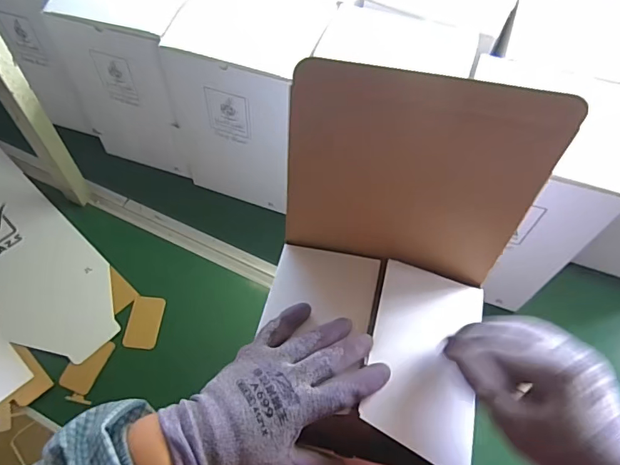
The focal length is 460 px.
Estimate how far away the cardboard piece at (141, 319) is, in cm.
73.3
